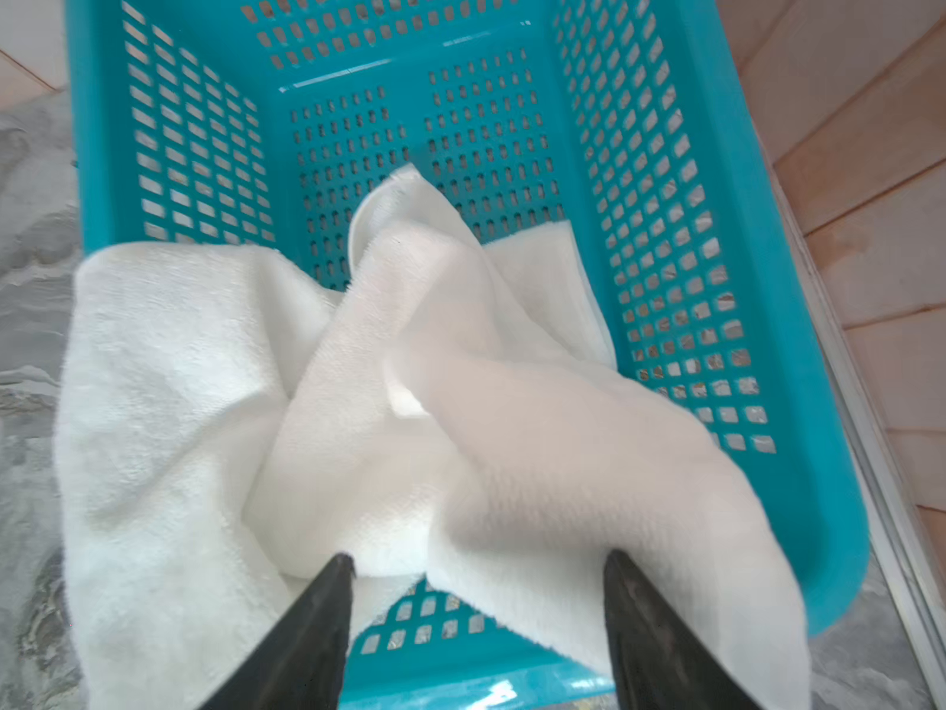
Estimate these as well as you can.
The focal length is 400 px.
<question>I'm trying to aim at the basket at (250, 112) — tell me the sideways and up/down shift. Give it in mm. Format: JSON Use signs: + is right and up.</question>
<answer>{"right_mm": -142, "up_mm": 100}</answer>
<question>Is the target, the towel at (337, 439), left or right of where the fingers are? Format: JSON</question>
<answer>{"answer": "left"}</answer>
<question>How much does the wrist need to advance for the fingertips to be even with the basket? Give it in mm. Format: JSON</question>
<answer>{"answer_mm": 228}</answer>
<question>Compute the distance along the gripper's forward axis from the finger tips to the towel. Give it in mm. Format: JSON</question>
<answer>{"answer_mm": 53}</answer>
